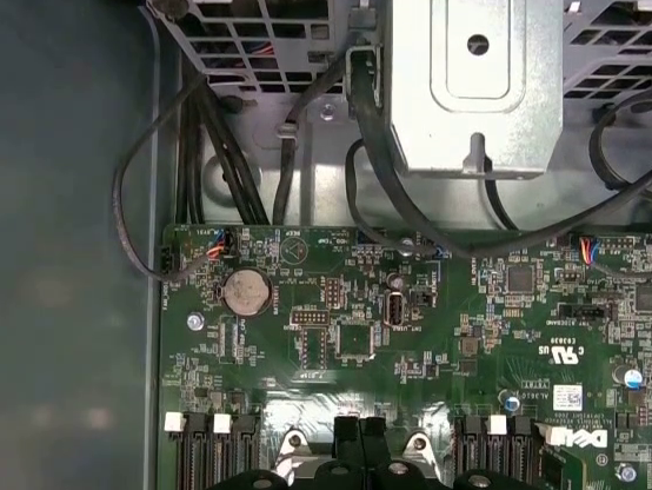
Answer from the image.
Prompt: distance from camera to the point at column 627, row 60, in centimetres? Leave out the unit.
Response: 17.6

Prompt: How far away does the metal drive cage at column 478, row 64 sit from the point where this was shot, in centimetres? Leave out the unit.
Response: 13.0

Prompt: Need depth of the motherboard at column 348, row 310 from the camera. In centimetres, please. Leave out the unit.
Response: 21.0

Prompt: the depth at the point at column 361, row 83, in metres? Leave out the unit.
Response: 0.147

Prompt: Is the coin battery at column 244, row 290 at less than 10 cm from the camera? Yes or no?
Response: no

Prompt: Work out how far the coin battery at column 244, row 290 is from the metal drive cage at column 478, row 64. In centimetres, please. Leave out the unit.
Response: 12.9

